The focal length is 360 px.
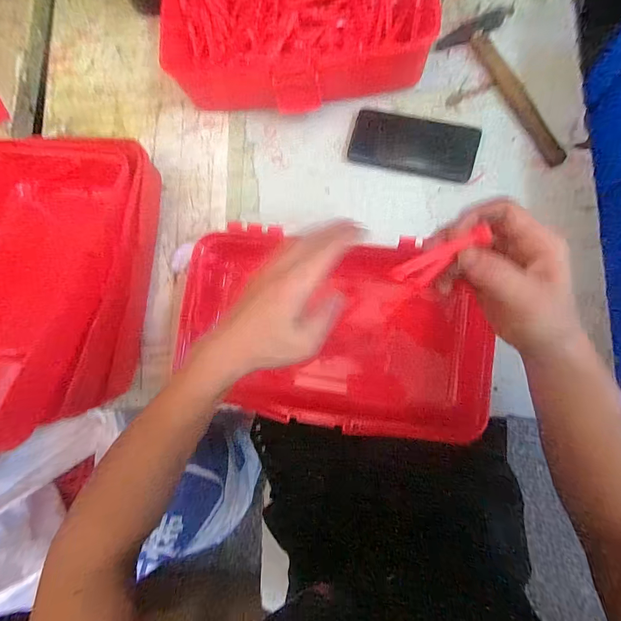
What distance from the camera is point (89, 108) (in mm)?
583

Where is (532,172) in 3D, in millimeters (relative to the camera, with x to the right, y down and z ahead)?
(288, -179, 470)

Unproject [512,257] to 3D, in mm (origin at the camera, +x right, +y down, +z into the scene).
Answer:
(138, -37, 248)

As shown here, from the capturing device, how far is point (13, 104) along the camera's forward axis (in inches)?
22.88

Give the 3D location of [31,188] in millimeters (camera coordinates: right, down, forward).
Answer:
(-371, -162, 481)

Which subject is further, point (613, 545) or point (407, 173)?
point (407, 173)

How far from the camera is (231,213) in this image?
1.719 ft

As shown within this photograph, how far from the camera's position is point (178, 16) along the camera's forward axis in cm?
51.4

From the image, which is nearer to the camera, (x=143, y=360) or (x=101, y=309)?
(x=101, y=309)

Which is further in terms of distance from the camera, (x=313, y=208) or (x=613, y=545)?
(x=313, y=208)

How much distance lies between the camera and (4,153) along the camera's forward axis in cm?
45.2

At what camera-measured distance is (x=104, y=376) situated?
435 mm

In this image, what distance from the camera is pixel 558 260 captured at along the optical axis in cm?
23.9

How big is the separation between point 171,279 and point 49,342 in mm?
195

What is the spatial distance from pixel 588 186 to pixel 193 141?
54.4 cm

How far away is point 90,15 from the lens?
0.598 metres

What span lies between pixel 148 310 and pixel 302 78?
1.219 feet

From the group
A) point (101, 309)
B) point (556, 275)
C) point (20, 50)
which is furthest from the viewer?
point (20, 50)

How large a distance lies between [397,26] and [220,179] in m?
0.311

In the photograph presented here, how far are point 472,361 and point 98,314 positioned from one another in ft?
1.372

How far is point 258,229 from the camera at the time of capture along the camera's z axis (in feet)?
1.393

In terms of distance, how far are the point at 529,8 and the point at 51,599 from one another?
32.76 inches

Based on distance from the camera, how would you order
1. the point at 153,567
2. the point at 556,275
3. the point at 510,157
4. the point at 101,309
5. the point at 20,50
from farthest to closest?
the point at 153,567
the point at 20,50
the point at 510,157
the point at 101,309
the point at 556,275
